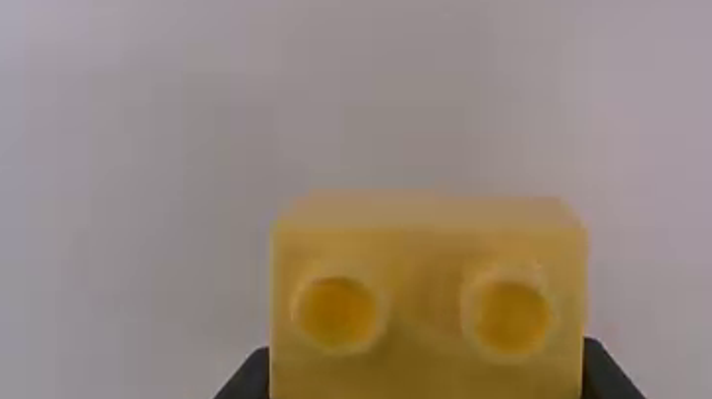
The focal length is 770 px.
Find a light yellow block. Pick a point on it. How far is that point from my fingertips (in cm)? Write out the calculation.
Where the fingertips would meet: pixel (424, 388), depth ≈ 9.5 cm
Light yellow block: pixel (431, 313), depth ≈ 7.7 cm
Forward = object depth - fingertip depth = 7.7 - 9.5 = -1.8 cm
Right of the fingertips ≈ 0.1 cm
Down from the fingertips ≈ -1.4 cm
Total distance = √(forward² + right² + down²) = √((-1.8)² + 0.1² + (-1.4)²) = 2.3 cm
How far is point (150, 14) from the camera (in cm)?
14.4
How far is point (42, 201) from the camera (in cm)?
14.6
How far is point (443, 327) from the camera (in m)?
0.077
